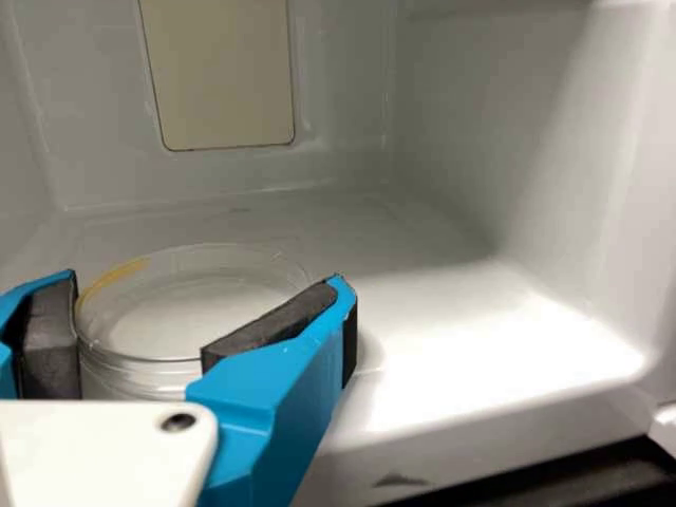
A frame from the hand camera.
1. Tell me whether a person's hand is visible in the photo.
No, there is no person's hand in view.
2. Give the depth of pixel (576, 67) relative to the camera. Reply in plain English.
Approximately 19.1 centimetres.
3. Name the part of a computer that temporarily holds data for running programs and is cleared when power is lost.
RAM
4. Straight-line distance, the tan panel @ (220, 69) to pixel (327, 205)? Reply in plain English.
My estimate is 12.9 centimetres.
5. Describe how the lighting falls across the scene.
Uneven, with a bright patch at right
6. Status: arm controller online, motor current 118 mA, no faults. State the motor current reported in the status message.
118 mA
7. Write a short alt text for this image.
Blue gripper around a clear round dish in a white enclosure
